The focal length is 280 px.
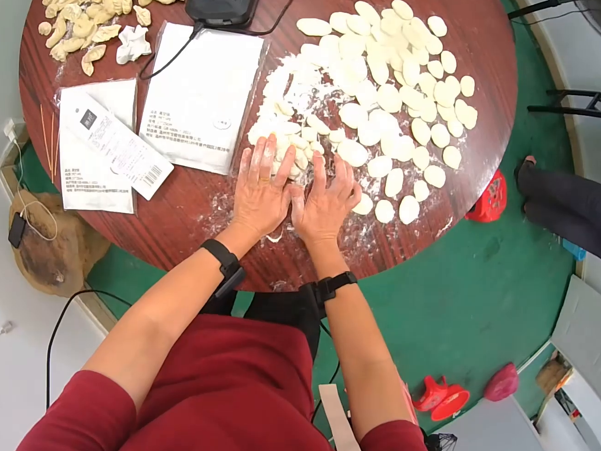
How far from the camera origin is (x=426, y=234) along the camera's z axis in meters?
0.579

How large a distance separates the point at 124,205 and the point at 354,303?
1.453 feet

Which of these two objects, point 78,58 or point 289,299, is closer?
point 78,58

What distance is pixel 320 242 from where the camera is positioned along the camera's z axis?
18.76 inches

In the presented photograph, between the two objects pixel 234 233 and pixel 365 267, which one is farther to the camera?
pixel 365 267

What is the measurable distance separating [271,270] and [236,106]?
0.317 metres

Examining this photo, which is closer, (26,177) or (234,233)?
(234,233)

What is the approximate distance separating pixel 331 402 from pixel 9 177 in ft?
5.612

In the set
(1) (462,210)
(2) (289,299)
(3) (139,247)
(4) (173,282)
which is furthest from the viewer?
(2) (289,299)

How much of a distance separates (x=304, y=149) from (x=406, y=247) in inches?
11.88

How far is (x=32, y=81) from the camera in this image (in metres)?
0.344

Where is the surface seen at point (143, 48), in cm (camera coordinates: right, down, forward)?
(-26.3, -32.0, 36.8)

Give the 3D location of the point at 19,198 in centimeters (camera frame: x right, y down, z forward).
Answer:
(-112.4, -12.9, 71.3)

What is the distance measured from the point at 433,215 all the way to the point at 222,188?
1.443 ft

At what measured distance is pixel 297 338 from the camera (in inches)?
19.99

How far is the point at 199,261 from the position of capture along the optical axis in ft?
1.234

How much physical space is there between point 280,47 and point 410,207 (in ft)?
1.289

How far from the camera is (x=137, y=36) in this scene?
34.9 cm

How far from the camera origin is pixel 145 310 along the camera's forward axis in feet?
0.970

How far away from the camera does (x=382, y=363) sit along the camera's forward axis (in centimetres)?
33.9

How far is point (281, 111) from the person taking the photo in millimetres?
456

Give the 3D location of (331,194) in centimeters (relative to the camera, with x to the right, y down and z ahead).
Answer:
(5.3, -5.2, 47.1)

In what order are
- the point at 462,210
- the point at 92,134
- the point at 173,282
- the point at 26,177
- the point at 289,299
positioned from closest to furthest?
the point at 173,282
the point at 92,134
the point at 462,210
the point at 289,299
the point at 26,177
